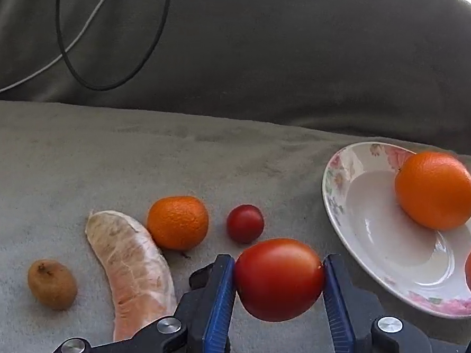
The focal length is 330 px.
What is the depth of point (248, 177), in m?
0.26
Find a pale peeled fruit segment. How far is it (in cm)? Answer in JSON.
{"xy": [132, 267], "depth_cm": 16.0}
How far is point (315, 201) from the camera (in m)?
0.26
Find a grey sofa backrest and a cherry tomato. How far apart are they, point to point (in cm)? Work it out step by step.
Grey sofa backrest: at (260, 14), depth ≈ 26.5 cm
Cherry tomato: at (245, 223), depth ≈ 20.6 cm
Difference in the image plane ≈ 17.7 cm
Depth difference = 26.5 - 20.6 = 5.9 cm
Straight-line distance = √(difference in the image plane² + depth difference²) = √(17.7² + 5.9²) = 18.7 cm
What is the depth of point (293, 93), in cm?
33.5
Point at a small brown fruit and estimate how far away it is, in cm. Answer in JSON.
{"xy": [52, 284], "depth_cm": 13.1}
